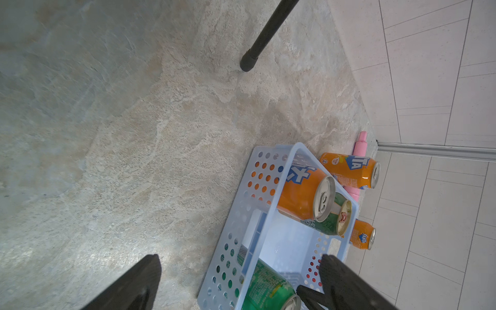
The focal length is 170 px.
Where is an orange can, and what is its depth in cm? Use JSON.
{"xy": [355, 170], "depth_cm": 35.3}
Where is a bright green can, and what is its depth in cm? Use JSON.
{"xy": [271, 294], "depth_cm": 19.1}
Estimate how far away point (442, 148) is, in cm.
65.5
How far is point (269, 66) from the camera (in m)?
0.274
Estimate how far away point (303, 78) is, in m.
0.336
